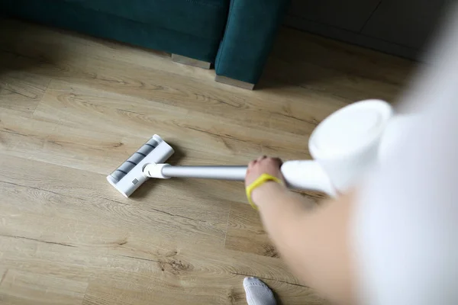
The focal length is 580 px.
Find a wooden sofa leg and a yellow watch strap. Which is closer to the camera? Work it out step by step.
Wooden sofa leg: pixel (190, 61), depth ≈ 239.2 cm
Yellow watch strap: pixel (259, 184), depth ≈ 132.7 cm
Depths: 132.7 < 239.2
Closer: yellow watch strap
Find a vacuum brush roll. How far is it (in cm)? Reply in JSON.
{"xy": [137, 164], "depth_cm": 207.2}
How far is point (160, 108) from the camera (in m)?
2.278
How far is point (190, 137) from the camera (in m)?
2.240
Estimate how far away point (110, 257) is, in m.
1.942
